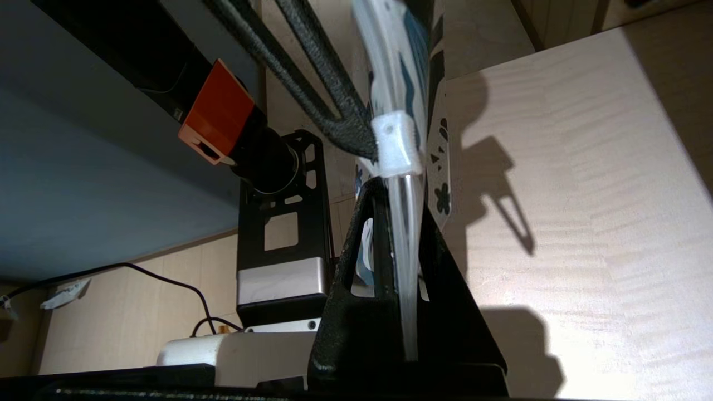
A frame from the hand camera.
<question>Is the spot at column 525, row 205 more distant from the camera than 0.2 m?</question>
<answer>Yes</answer>
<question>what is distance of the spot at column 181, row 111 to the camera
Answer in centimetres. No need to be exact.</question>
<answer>38 cm</answer>
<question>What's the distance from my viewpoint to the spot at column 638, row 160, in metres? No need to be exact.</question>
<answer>0.29 m</answer>
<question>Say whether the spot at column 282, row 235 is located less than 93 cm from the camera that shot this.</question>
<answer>Yes</answer>
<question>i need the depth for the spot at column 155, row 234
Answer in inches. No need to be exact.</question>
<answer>54 in</answer>
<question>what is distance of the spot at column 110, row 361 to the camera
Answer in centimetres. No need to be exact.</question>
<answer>146 cm</answer>
